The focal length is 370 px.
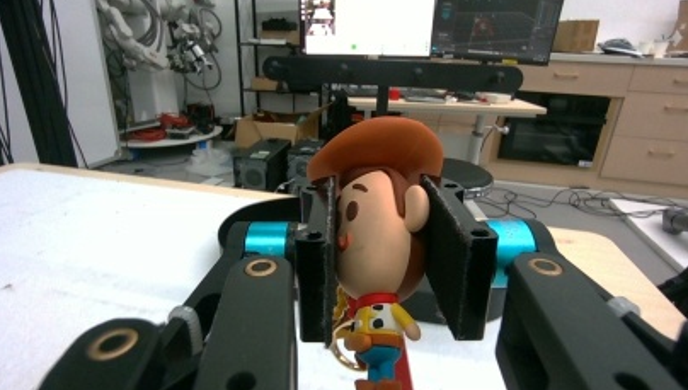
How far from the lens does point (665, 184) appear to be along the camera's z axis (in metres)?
2.226

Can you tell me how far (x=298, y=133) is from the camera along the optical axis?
8.363 ft

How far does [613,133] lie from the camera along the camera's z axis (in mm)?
2208

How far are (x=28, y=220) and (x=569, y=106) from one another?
2.662 meters

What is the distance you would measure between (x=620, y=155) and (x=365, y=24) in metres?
1.765

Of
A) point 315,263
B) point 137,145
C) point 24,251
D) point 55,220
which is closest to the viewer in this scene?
point 315,263

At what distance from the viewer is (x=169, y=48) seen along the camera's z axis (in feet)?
8.997

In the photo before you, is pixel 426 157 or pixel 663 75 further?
pixel 663 75

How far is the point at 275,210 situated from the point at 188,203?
141 millimetres

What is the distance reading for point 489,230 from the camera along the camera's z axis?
7.8 centimetres

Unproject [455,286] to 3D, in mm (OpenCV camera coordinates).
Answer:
(25, 20, 82)

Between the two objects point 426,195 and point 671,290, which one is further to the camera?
point 671,290

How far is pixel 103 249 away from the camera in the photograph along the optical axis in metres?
0.380

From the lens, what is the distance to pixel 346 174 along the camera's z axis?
126 mm

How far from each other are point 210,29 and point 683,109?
3291 mm

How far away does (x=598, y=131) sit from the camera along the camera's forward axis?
232.0 centimetres

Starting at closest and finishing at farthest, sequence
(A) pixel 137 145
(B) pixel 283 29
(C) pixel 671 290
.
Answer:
(C) pixel 671 290, (A) pixel 137 145, (B) pixel 283 29

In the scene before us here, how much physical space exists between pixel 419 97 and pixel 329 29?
543 mm

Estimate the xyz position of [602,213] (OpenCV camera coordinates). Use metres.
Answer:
(1.461, 0.106, 2.094)

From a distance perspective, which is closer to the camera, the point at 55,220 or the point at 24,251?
the point at 24,251

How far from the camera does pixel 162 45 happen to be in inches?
103.00

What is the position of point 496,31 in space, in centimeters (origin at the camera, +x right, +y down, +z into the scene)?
(67.8, -72.8, 164.0)

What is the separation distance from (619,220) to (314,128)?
6.536ft
